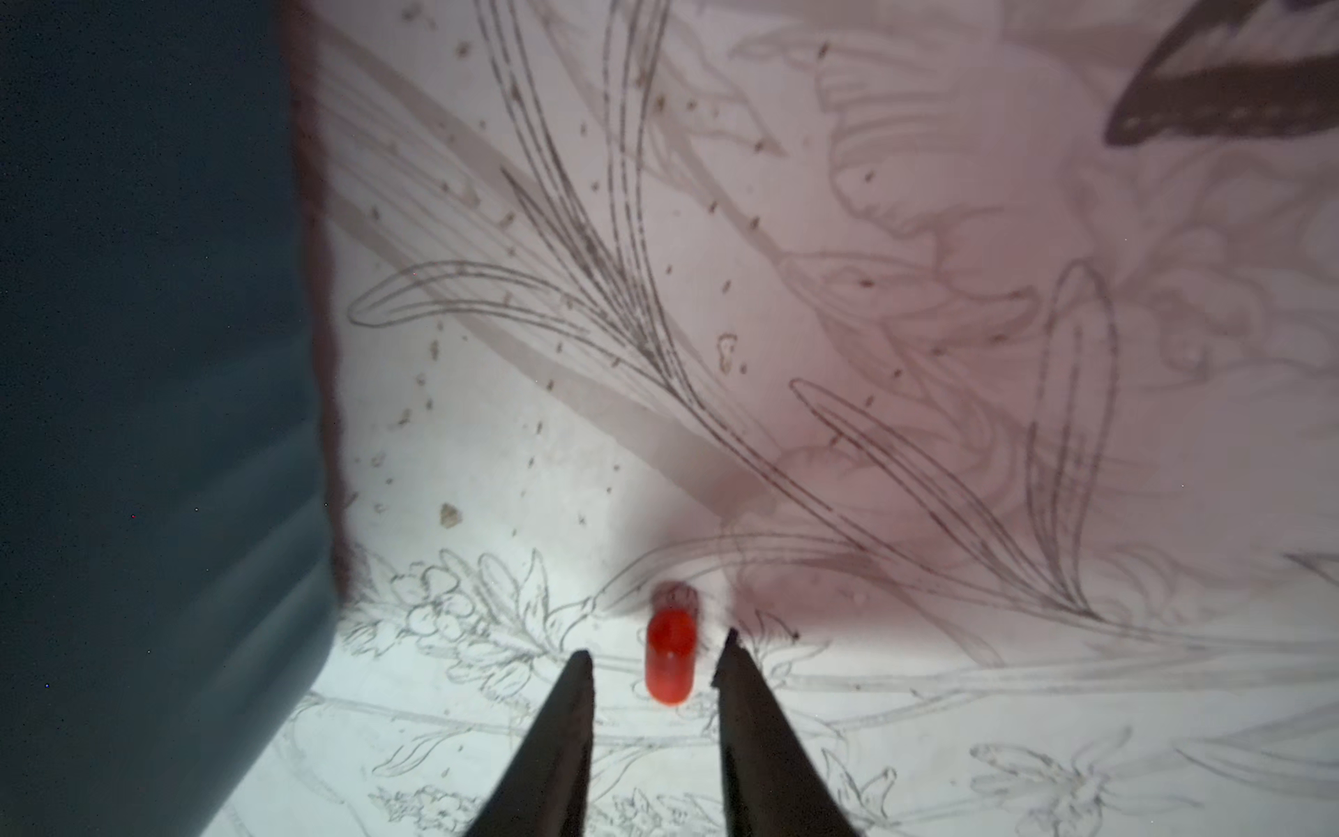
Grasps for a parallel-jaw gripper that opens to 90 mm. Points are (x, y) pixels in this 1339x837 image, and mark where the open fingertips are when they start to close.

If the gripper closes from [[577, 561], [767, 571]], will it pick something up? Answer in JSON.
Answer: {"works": false, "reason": "misses"}

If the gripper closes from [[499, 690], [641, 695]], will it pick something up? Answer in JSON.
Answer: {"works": false, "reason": "misses"}

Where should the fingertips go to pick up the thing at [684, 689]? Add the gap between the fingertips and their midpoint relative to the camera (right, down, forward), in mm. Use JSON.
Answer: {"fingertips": [[601, 632], [747, 650]], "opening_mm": 32, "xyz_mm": [3, 48, 104]}

